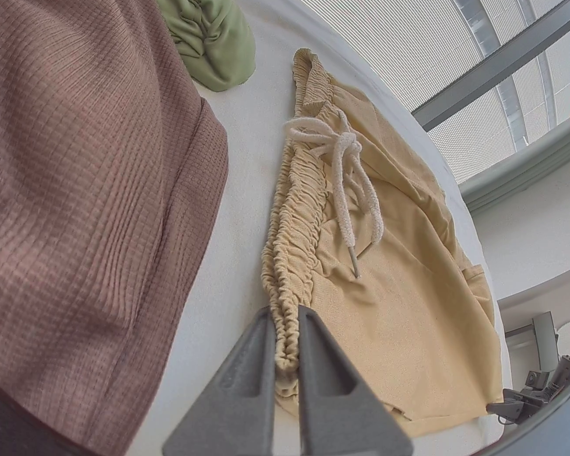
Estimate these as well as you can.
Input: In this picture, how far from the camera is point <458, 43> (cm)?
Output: 77.5cm
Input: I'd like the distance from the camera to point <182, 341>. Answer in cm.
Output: 8.1cm
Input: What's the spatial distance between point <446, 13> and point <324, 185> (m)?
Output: 1.362m
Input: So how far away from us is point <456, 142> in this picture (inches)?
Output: 48.4in
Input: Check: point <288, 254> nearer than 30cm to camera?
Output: yes
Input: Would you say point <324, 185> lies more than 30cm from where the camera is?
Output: no
